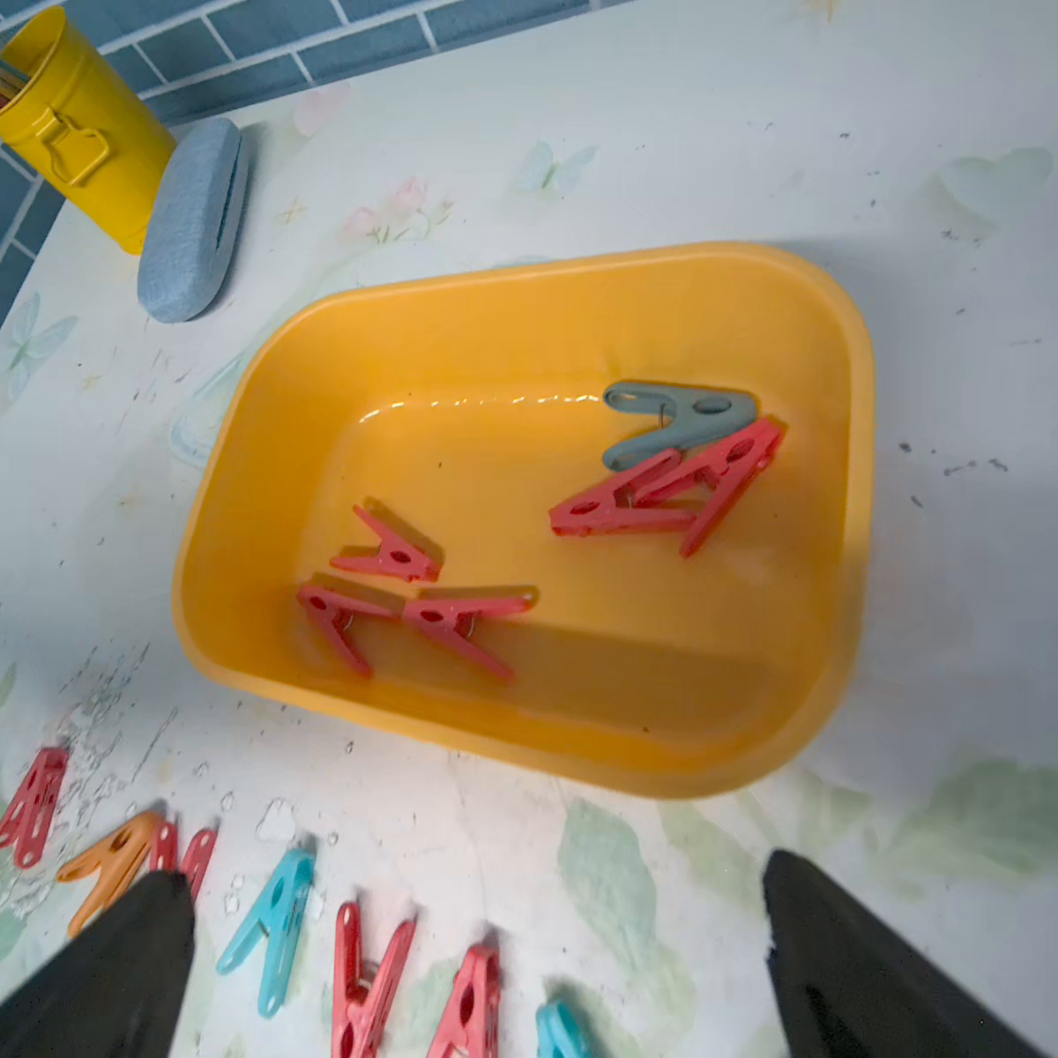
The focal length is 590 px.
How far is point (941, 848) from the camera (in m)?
0.178
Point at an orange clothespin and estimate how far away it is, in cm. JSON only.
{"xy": [114, 853], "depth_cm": 28.4}
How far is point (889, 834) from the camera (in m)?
0.184
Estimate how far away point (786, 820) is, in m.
0.195
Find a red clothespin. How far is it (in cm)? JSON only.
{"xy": [26, 824], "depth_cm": 32.1}
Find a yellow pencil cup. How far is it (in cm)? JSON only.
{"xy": [78, 126], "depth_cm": 40.6}
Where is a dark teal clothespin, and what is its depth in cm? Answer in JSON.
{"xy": [272, 920], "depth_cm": 24.4}
